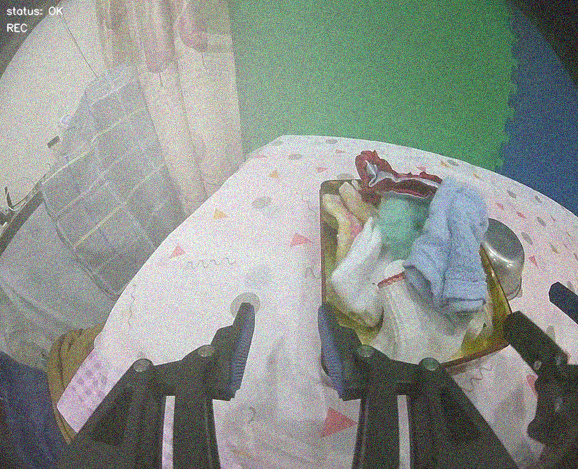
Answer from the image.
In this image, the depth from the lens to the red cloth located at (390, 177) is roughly 18 cm.
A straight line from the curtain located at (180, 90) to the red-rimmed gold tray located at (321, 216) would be 42 cm long.
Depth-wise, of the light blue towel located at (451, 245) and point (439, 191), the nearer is the light blue towel located at (451, 245).
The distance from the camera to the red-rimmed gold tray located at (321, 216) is 23 cm.
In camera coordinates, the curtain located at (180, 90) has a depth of 34 cm.
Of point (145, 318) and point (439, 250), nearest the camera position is point (439, 250).
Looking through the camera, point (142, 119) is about 51 cm away.
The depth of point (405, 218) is 17 cm.
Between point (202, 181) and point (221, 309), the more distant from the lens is point (202, 181).
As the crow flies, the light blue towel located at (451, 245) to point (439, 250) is 1 cm.
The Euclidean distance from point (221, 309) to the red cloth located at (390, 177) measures 21 cm.
